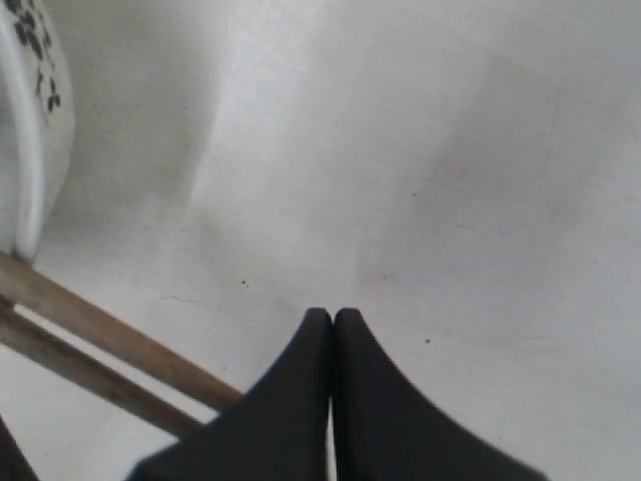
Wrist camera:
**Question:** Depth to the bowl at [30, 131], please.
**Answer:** about 8.6 cm

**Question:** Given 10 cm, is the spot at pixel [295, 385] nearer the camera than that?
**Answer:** yes

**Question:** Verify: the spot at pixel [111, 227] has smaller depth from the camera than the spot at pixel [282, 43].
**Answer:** no

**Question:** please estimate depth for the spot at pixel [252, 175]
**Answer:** about 14.3 cm

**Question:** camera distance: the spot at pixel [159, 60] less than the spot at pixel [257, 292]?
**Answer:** yes

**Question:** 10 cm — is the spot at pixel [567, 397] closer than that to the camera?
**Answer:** no

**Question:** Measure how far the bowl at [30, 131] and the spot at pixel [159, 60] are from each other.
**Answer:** about 5.5 cm

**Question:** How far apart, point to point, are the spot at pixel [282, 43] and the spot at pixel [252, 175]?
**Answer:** about 3.7 cm

